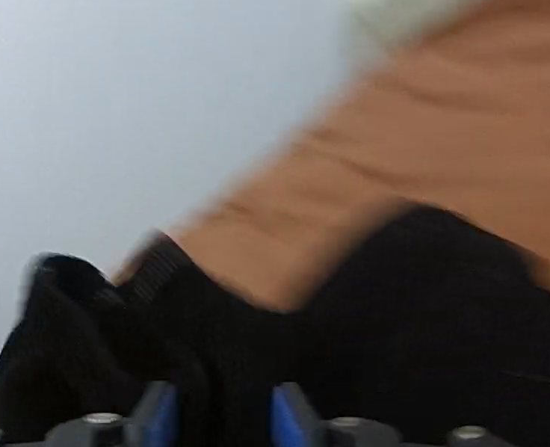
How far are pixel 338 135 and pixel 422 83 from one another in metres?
0.137

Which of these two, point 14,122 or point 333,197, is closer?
point 333,197

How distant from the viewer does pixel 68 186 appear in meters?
1.883

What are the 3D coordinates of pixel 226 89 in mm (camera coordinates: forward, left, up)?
(1902, 162, 468)

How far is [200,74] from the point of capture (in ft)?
6.116

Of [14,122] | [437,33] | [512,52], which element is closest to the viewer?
[512,52]

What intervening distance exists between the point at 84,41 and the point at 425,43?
1.311 meters

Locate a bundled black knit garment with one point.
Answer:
(455,343)

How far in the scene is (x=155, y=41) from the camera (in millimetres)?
1798

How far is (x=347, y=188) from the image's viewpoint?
60.9cm

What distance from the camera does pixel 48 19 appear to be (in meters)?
1.692

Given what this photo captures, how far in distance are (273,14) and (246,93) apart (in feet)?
0.969

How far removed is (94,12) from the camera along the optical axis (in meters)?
1.723

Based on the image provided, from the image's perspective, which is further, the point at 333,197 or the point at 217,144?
the point at 217,144

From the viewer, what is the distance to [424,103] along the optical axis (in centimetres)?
65.5

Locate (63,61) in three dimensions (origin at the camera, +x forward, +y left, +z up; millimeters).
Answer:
(1749, 708, 562)

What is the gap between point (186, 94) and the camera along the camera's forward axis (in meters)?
1.878

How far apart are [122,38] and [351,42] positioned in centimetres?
80.4
